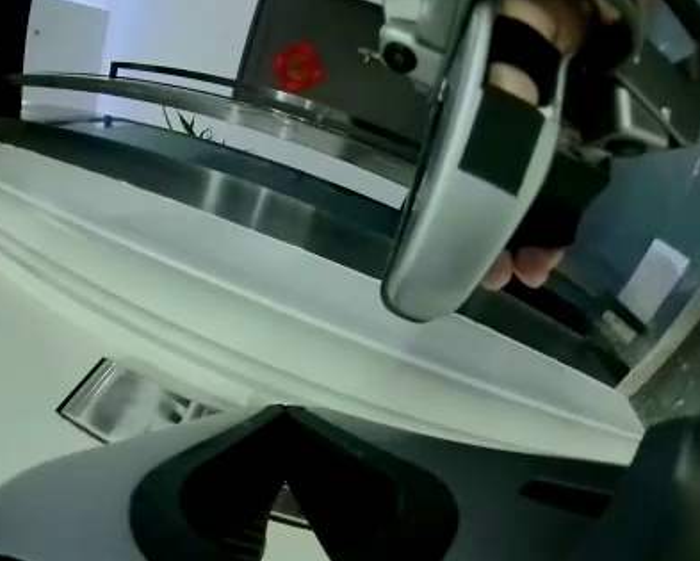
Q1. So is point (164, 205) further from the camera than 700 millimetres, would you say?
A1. No.

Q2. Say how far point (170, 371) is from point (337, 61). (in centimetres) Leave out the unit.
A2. 328.4

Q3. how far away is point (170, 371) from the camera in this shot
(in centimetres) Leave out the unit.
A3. 20.2

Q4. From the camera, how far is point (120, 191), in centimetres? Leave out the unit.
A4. 35.3

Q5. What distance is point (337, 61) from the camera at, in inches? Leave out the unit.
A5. 95.5

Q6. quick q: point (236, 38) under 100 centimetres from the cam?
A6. No.

